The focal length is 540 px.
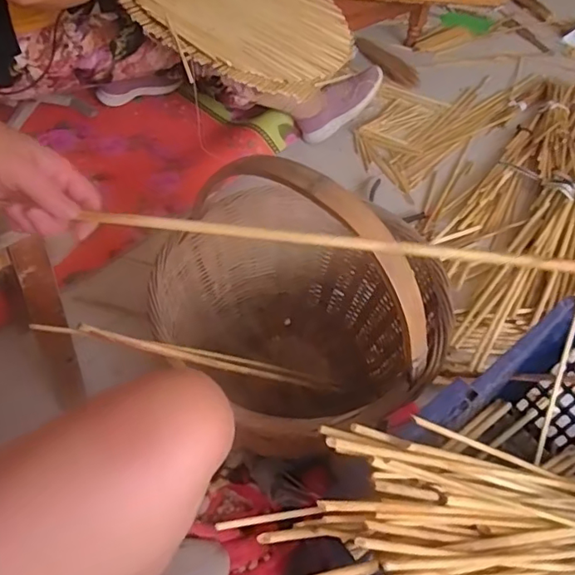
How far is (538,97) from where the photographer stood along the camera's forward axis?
166.2 cm

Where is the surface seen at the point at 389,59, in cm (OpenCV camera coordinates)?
(34.0, -76.4, 173.8)

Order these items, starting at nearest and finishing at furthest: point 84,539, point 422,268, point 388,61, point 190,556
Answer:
point 84,539 → point 190,556 → point 422,268 → point 388,61

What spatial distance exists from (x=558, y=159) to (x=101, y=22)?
118.4 centimetres

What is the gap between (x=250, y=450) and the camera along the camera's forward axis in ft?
2.89

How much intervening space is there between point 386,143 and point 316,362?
0.71 m

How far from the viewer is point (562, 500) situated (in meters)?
0.67

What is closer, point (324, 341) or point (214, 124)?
point (324, 341)

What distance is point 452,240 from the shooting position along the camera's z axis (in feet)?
4.00

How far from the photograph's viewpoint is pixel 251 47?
3.878 ft

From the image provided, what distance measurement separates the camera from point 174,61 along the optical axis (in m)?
1.23

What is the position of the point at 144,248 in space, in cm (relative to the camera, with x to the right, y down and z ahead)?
(-30.6, -8.5, 112.4)

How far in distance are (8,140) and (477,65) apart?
174.4cm

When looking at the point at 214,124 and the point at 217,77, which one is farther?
the point at 214,124

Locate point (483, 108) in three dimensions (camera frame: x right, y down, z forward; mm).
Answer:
(593, -549, 1622)

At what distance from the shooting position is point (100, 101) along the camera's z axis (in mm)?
1411

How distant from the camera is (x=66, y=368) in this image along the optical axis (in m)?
0.78

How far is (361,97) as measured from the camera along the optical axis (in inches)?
52.15

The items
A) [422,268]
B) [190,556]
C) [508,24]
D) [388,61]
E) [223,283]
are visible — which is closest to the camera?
[190,556]

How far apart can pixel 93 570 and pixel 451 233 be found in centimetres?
102.6

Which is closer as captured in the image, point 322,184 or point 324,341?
point 322,184

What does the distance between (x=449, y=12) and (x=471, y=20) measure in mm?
95

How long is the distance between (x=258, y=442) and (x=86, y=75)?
88.1 centimetres
